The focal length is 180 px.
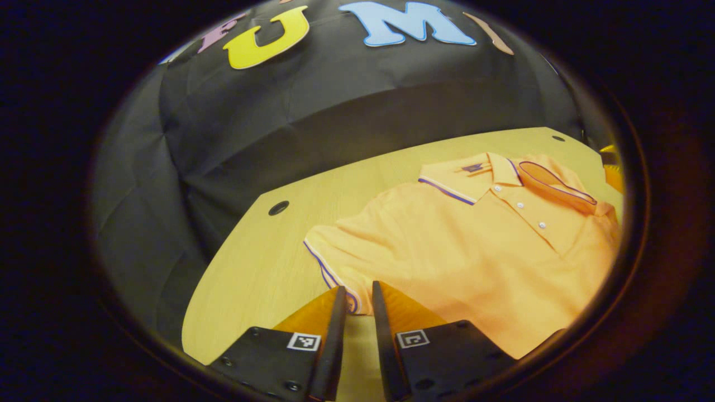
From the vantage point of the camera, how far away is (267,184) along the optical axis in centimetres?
56.6

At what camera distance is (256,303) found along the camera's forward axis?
0.552ft

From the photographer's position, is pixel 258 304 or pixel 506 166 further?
pixel 506 166

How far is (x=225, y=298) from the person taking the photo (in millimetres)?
181

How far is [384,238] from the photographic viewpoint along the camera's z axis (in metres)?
0.21

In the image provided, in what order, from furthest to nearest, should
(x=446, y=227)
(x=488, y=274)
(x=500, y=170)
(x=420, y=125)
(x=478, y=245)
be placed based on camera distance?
(x=420, y=125), (x=500, y=170), (x=446, y=227), (x=478, y=245), (x=488, y=274)

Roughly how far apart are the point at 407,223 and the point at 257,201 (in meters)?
0.47

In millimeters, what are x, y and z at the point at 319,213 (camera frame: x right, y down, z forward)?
(-69, 17, 316)

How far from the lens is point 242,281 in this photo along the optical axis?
210mm

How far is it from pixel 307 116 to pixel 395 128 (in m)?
0.25

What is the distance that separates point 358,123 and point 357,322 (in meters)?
0.49

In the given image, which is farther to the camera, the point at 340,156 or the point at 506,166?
the point at 340,156

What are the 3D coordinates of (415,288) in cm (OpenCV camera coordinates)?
(5.3, 8.8, 14.2)

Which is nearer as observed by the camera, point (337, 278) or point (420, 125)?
point (337, 278)

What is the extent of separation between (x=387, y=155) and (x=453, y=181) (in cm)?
23.7

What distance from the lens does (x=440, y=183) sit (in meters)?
0.27

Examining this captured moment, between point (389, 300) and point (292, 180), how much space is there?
1.771 ft

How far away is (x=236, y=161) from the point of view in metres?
0.50

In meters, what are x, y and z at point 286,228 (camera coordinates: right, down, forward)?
(-0.128, 0.049, 0.302)

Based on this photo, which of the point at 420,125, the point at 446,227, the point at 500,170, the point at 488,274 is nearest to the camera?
the point at 488,274

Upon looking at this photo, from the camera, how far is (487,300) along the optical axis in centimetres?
10.4

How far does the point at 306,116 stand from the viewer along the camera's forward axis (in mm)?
438

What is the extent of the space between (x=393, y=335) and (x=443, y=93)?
0.57m
